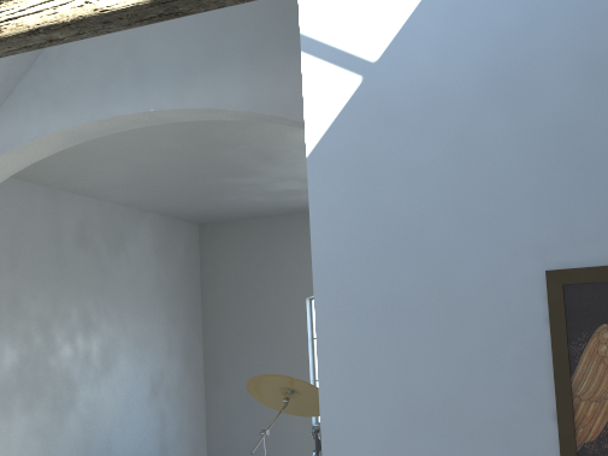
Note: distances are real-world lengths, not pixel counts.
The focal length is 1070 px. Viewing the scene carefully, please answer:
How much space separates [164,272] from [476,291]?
717 cm

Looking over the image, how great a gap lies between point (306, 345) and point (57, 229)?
2.83 m

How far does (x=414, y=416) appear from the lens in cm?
304

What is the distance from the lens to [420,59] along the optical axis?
3154 millimetres

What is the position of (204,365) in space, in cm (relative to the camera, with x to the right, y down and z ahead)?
(-99, 136, 1048)

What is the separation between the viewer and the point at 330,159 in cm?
323

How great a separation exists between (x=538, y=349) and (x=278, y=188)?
20.1 ft

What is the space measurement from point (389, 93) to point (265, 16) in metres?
1.77

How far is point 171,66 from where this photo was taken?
4.97 metres

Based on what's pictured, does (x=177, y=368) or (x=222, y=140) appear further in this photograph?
(x=177, y=368)

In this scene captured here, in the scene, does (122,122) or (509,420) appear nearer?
(509,420)

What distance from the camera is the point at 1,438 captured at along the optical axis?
749 centimetres

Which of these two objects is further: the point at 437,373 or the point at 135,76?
the point at 135,76

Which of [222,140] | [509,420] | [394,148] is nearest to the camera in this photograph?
[509,420]

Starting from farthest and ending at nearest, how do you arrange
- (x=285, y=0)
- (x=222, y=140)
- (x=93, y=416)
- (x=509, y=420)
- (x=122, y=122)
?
(x=93, y=416) > (x=222, y=140) > (x=122, y=122) > (x=285, y=0) > (x=509, y=420)

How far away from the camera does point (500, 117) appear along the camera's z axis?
3.05 meters

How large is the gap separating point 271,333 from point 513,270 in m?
7.37

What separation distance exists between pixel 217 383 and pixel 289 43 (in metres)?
6.18

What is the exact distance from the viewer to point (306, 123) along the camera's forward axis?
3.27 m

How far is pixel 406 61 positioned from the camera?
3.17 m

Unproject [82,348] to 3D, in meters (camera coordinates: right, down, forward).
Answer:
(-1.80, 0.98, 8.56)

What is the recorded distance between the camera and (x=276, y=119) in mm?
4861

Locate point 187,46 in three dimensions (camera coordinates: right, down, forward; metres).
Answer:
(-0.54, -0.84, 4.95)
